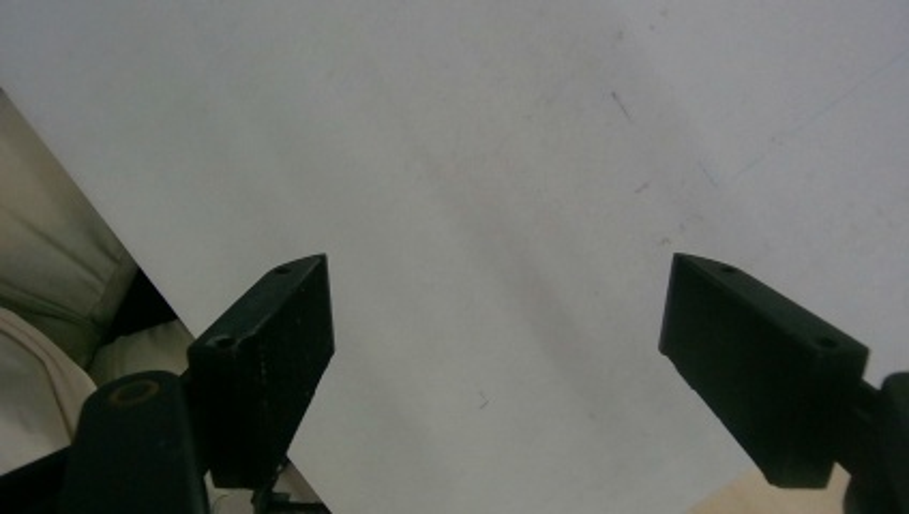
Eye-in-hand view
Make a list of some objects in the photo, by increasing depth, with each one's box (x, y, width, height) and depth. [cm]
1. beige fabric: [0, 308, 94, 165], 31.5 cm
2. beige fabric: [0, 90, 135, 276], 36.5 cm
3. beige fabric: [88, 321, 105, 65], 37.6 cm

